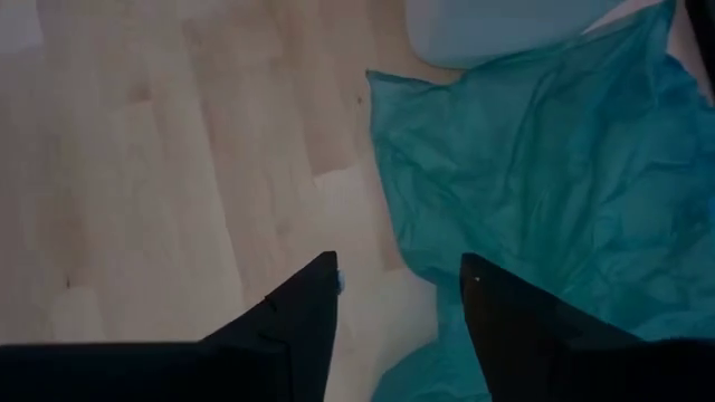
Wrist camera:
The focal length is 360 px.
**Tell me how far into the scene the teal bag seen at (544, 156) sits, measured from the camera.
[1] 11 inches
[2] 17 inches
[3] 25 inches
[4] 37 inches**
1

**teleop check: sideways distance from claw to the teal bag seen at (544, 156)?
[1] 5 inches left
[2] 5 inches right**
2

